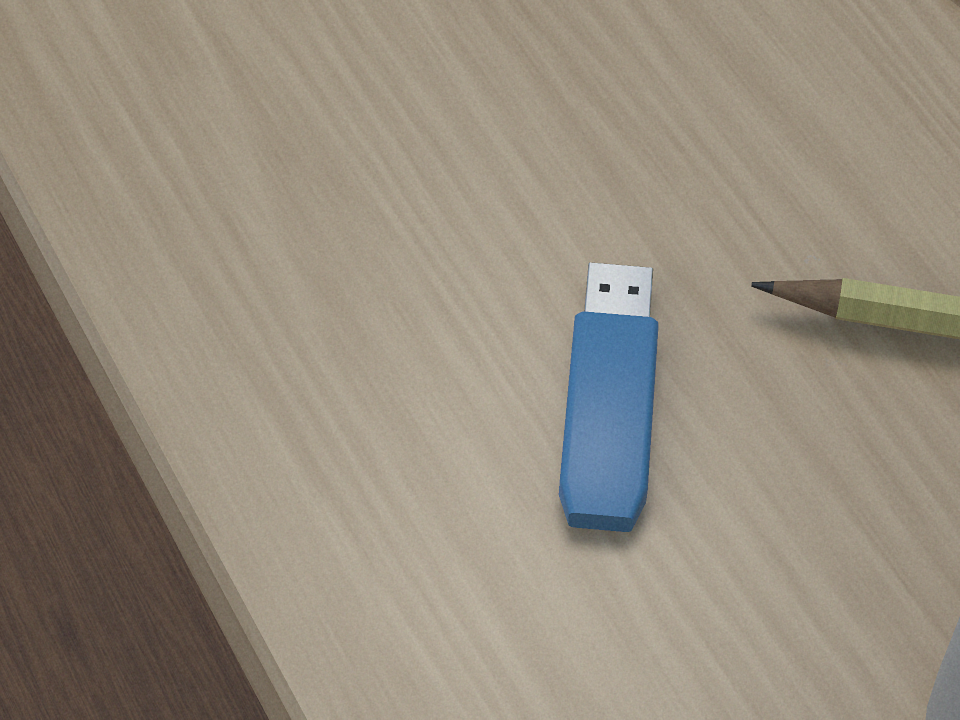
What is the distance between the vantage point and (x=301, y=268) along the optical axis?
428 millimetres

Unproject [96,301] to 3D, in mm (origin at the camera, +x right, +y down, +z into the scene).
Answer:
(-71, -11, 423)

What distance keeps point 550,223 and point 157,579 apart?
719mm

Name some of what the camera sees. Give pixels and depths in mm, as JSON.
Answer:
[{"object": "plug", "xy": [610, 401], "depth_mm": 403}]

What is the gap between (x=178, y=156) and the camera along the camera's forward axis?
442 mm

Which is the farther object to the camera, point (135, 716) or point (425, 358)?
point (135, 716)

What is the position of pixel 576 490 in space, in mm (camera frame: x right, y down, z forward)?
(17, 22, 393)

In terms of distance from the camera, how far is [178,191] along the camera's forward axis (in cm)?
43.7

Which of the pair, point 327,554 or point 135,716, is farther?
point 135,716

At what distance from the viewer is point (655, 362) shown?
0.41 m

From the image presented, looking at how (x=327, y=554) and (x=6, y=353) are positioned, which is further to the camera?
(x=6, y=353)

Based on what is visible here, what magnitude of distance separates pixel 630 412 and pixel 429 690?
0.06 m

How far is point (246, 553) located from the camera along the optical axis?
15.50 inches

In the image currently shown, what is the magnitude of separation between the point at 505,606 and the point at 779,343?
7.4 cm

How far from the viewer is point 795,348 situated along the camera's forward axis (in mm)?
418

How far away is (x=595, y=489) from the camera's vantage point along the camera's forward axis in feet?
1.29

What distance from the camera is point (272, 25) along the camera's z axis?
0.46 m

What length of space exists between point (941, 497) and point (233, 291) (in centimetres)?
13.4
